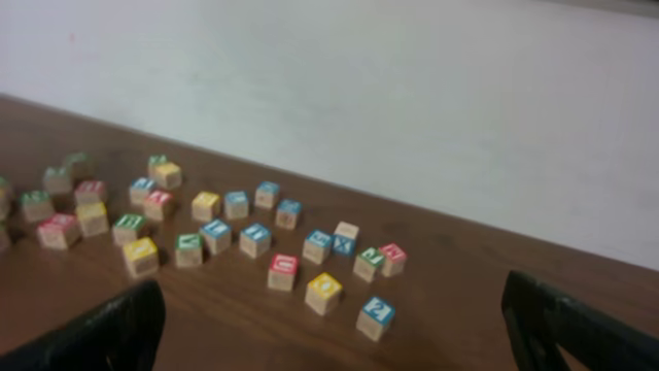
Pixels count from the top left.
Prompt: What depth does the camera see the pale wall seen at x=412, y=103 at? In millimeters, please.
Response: 553

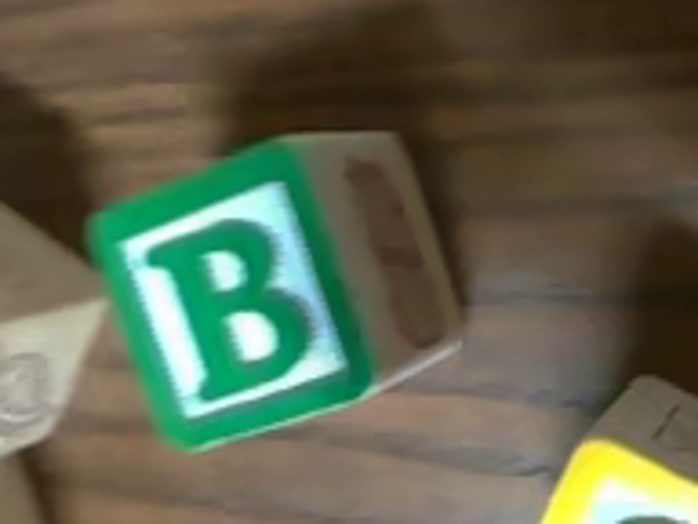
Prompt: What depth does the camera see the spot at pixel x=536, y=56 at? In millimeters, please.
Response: 148

